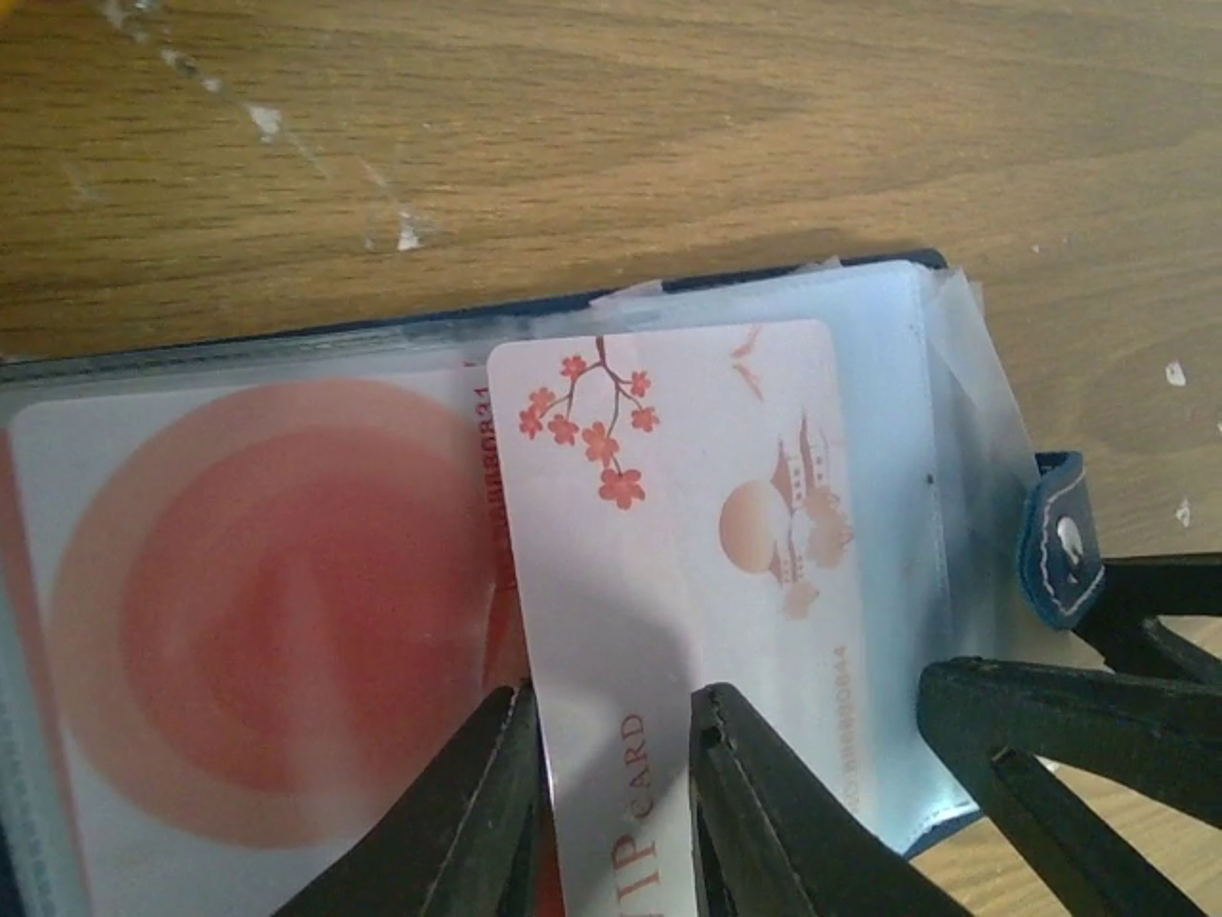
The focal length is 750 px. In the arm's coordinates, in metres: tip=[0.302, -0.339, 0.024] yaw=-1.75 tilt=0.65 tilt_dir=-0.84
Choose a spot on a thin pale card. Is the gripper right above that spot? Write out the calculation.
Thin pale card: pixel (676, 459)
Where the gripper would land: (614, 735)
Error right in the picture ~ 0.006 m
Error up in the picture ~ 0.036 m
Picture right, in the arm's axes = (cos(yaw), sin(yaw)) = (cos(-1.75), sin(-1.75)) = (-0.178, -0.984)
Picture up, in the arm's axes = (-sin(yaw), cos(yaw)) = (0.984, -0.178)
Move = error right * picture right + error up * picture up = 0.006 * (-0.178, -0.984) + 0.036 * (0.984, -0.178) = (0.034, -0.012) m
Target = tip + move = (0.302, -0.339) + (0.034, -0.012) = (0.336, -0.351) m
Distance to move = sqrt(0.034**2 + (-0.012)**2) = 0.036 m
Lined up (within 0.02 m)? 0.036 >= 0.02, so no
